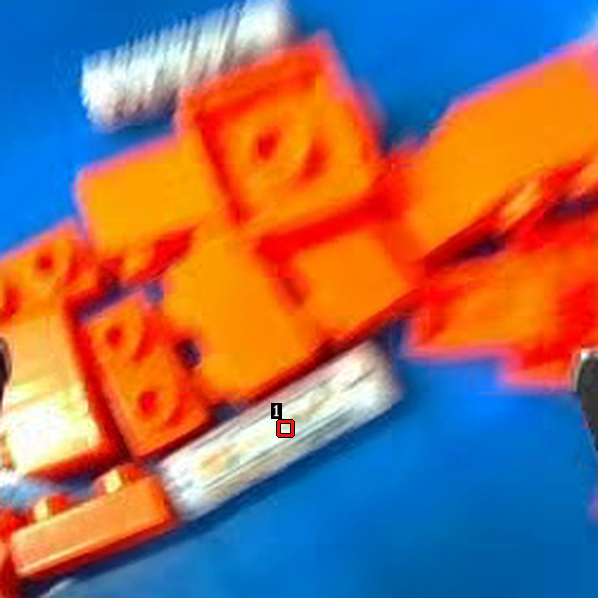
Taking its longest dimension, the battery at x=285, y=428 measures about 5 centimetres.
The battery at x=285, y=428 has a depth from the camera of 17 centimetres.
